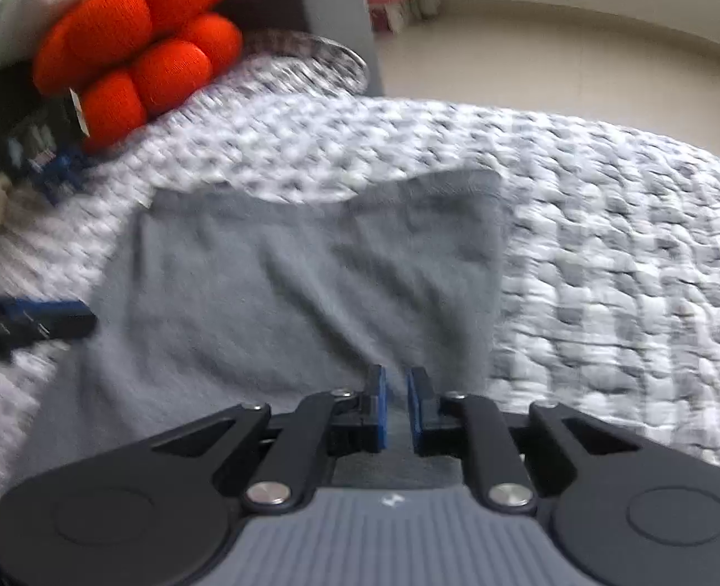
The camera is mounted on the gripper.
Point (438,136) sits 31.8cm from the camera.
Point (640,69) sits 110.9cm from the camera.
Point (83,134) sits 42.0cm from the camera.
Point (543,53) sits 127.3cm from the camera.
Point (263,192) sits 32.0cm from the camera.
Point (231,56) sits 54.2cm from the camera.
